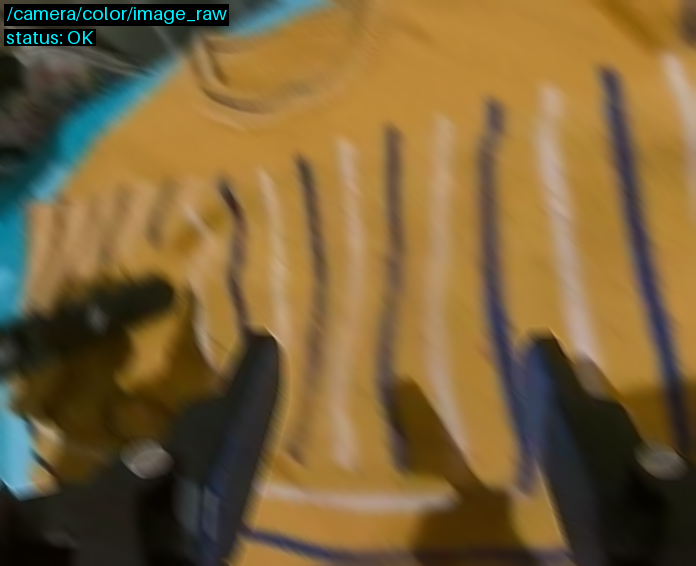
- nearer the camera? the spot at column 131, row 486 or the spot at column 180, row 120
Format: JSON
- {"answer": "spot at column 131, row 486"}
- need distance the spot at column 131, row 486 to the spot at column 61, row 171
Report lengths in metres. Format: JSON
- {"answer_m": 0.431}
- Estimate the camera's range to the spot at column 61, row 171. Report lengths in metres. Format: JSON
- {"answer_m": 0.438}
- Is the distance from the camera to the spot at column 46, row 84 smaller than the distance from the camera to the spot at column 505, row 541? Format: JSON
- {"answer": false}
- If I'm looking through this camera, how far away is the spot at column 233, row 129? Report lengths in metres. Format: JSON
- {"answer_m": 0.309}
